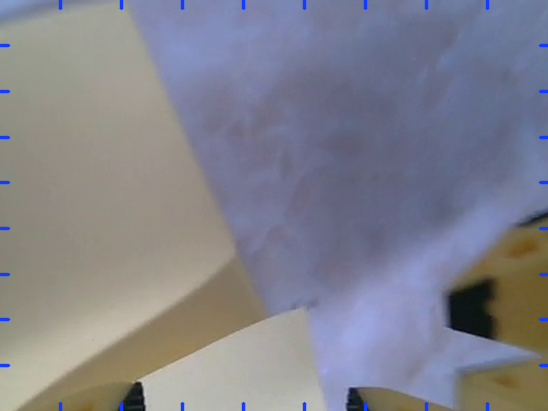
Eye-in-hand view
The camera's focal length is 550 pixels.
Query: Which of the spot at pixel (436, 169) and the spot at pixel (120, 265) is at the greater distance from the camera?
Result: The more distant is the spot at pixel (436, 169).
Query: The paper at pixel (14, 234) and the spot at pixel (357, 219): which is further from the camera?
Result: The spot at pixel (357, 219).
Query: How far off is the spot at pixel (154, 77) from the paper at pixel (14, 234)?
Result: About 6.9 cm, straight-line.
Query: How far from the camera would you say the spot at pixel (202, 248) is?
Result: 18.4 cm.
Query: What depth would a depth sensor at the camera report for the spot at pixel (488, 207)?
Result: It's 28.2 cm away.
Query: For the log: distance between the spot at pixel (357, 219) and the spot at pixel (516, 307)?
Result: 7.3 cm
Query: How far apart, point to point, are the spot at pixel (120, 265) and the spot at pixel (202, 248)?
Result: I'd say 2.9 cm.
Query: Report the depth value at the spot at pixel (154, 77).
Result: 18.2 cm or so.
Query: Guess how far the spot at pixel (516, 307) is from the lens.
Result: It's 17.2 cm away.
